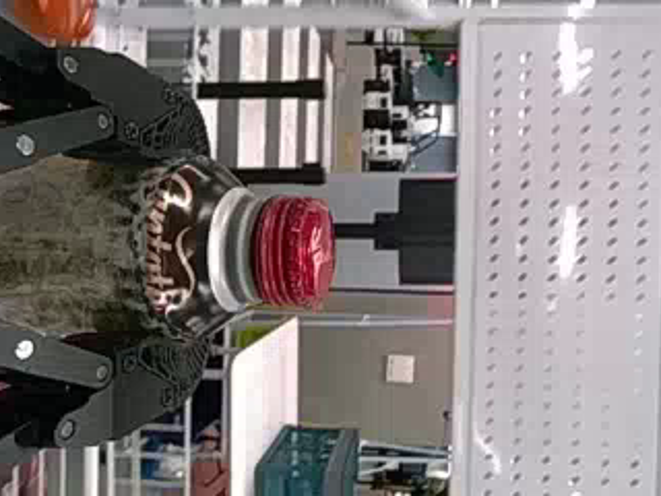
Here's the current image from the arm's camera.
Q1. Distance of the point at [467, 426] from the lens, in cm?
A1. It's about 38.5 centimeters away.

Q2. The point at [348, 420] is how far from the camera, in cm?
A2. Depth: 209.2 centimeters.

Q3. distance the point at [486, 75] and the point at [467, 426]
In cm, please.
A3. About 30.9 centimeters, straight-line.

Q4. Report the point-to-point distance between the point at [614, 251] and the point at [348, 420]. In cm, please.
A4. Best guess: 191.4 centimeters.

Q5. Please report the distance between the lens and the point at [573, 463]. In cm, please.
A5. It's 37.0 centimeters away.

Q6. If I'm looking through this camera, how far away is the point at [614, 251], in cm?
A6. 36.2 centimeters from the camera.

